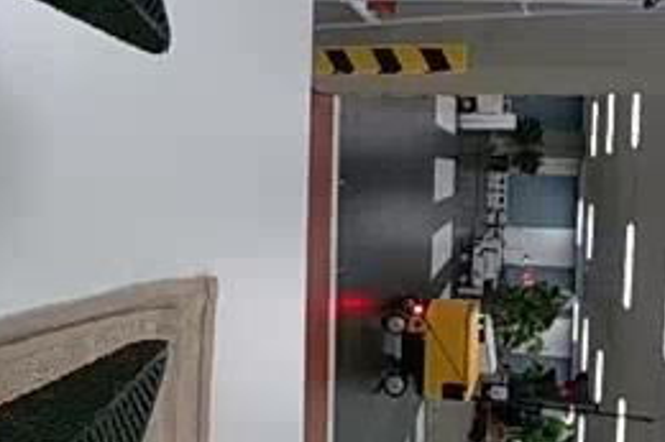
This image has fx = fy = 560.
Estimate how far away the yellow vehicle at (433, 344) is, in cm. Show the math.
Physical span ≈ 75.3 cm
Opposite edges: (431, 396), (436, 299)
Apparent span = √((436 − 431)² + (396 − 299)²) = 97 px
Distance = focal length × physical span / apparent span = 560 × 75.3 / 97 = 434.7 cm
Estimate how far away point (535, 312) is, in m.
9.204
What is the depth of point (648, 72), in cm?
211.5
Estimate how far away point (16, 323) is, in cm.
23.5
